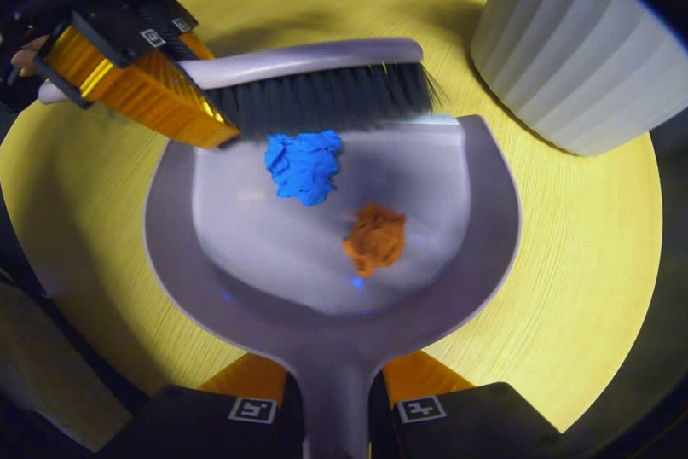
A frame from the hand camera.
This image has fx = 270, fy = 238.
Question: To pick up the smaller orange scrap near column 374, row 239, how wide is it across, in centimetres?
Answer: 3.3 centimetres

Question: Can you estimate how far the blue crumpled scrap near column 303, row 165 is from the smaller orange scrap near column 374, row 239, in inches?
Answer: 2.6 inches

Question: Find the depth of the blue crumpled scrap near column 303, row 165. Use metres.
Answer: 0.163 metres

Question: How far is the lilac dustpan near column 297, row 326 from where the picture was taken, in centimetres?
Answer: 13.2 centimetres

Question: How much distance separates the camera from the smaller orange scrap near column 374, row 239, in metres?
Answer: 0.154 metres

